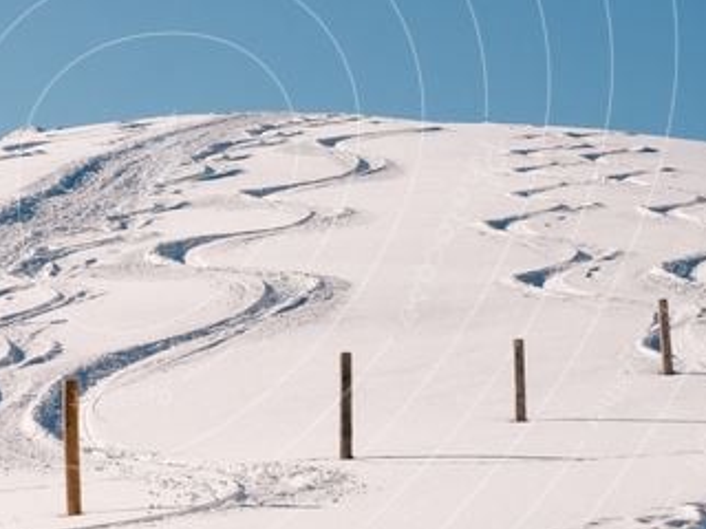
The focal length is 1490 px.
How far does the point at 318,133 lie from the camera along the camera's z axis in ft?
188

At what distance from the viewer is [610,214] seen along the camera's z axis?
41.8 metres

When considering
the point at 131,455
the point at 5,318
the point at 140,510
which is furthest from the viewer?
the point at 5,318

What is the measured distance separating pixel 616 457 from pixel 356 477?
3008mm

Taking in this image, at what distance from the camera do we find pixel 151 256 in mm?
34622

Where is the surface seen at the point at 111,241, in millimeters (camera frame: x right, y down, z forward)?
(-5986, -570, 36652)

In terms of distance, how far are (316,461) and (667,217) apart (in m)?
25.7

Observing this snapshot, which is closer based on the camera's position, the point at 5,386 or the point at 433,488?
the point at 433,488

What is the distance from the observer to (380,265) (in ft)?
114

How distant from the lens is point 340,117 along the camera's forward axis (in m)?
63.2

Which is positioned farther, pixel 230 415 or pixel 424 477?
pixel 230 415

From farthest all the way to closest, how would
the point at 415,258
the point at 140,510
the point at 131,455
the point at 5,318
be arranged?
the point at 415,258, the point at 5,318, the point at 131,455, the point at 140,510

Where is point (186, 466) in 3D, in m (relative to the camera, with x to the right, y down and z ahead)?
(-2.00, 2.43, 17.85)

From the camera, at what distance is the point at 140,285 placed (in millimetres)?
31815

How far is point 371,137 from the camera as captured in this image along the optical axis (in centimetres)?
5650

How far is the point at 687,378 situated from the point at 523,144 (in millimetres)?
33354

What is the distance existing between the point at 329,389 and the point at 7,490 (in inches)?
318

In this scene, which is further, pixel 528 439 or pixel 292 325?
pixel 292 325

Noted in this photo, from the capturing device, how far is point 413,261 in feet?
116

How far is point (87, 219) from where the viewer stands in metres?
40.0

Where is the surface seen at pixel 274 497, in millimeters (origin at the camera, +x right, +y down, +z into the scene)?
(-822, 2433, 15647)

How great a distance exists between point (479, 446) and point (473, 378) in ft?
18.4

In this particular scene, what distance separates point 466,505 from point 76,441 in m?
3.80
